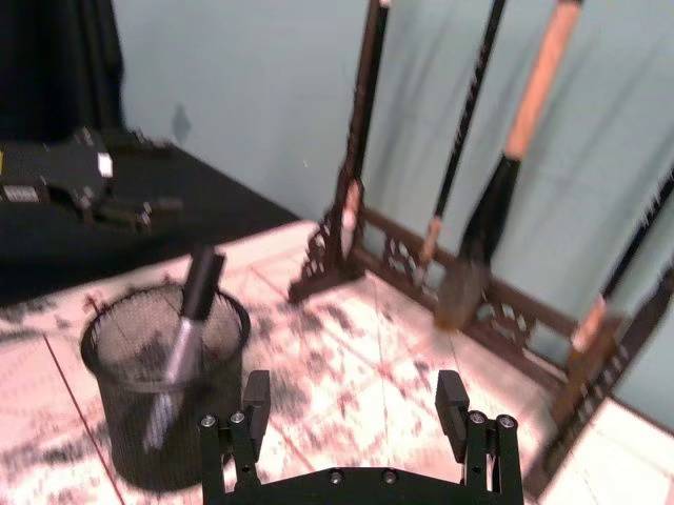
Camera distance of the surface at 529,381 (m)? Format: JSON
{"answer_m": 0.368}
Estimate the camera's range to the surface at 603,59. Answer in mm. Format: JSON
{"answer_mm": 315}
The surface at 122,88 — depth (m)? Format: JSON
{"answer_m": 0.900}
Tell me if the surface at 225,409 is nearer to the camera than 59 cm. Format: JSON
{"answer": true}
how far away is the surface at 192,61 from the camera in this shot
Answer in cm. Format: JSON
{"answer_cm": 69.7}
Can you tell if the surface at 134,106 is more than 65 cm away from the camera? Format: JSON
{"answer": true}
